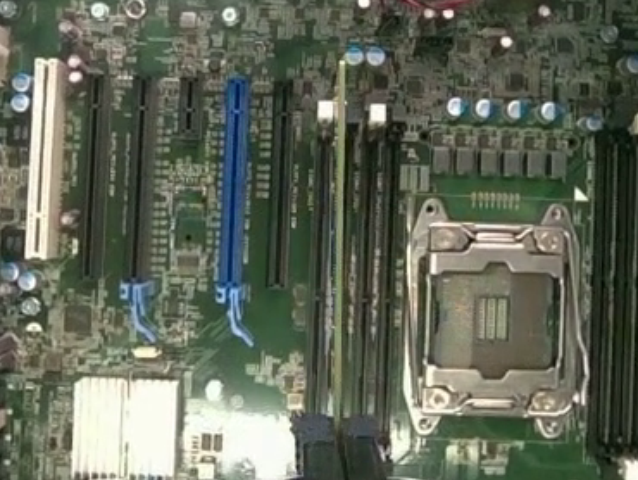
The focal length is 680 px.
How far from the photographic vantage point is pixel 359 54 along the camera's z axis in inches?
11.42

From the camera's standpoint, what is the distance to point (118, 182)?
0.297m

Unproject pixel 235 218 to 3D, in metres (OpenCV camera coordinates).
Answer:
(-0.036, -0.010, 0.294)

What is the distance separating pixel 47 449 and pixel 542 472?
0.219m

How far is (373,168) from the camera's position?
0.299 meters

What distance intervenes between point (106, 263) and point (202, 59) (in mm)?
100

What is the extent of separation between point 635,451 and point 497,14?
0.199 meters

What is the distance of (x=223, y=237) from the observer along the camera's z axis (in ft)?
0.962

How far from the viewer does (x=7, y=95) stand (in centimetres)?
29.4

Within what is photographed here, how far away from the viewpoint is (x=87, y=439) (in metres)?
0.293

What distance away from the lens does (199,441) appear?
305 mm

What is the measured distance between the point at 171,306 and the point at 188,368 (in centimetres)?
2.8

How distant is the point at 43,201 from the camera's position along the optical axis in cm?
28.3

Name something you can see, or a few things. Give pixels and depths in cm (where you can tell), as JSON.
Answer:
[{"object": "motherboard", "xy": [181, 332], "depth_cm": 30.2}, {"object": "ram", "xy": [342, 211]}, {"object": "CPU socket", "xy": [497, 315], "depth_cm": 30.3}]

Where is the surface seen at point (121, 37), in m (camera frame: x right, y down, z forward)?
(-0.088, -0.091, 0.295)
